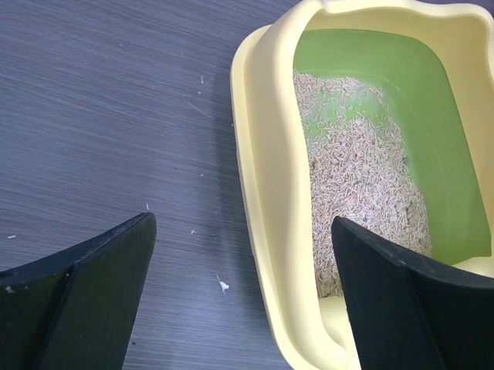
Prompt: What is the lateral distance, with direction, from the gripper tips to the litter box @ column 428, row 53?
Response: Right by 211 mm

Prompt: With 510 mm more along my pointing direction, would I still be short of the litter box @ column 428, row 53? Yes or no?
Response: No

